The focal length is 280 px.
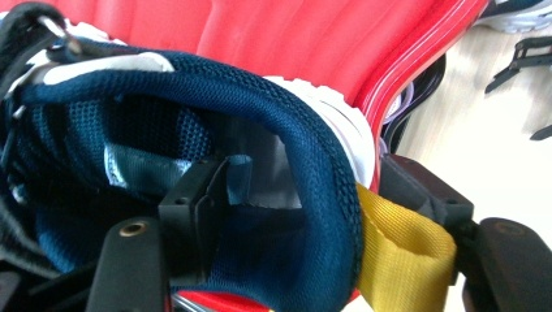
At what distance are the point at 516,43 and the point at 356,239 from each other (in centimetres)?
43.2

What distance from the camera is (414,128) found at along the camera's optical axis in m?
0.431

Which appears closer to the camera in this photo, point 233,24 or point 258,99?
point 258,99

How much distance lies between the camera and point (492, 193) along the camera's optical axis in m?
0.393

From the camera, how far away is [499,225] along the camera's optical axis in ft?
0.221

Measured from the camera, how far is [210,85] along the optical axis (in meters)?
0.093

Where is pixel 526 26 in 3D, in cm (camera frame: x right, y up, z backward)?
(33.6, 17.2, -37.5)

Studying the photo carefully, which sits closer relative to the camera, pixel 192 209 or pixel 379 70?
pixel 192 209

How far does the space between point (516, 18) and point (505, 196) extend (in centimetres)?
24.2

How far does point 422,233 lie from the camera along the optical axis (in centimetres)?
6.7

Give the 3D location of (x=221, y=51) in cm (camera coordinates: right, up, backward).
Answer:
(-2.9, 5.7, -15.3)

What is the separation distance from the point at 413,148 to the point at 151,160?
0.422 metres

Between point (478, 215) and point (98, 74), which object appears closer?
point (98, 74)

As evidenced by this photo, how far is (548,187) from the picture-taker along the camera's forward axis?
0.369 m

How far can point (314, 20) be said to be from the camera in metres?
0.151

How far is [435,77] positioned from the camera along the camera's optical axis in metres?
0.326

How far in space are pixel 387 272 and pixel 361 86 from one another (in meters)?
0.114

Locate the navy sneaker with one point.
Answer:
(261, 130)
